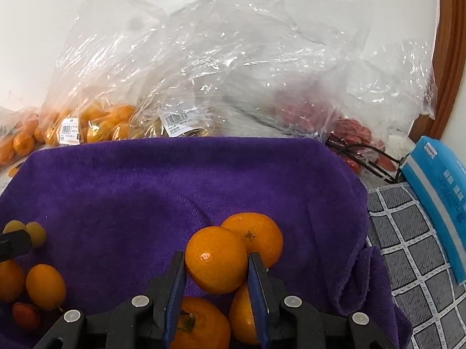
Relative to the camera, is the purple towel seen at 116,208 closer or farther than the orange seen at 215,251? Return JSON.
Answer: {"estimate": "farther"}
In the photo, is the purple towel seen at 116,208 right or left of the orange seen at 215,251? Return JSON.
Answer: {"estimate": "left"}
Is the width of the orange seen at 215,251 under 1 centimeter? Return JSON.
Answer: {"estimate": false}
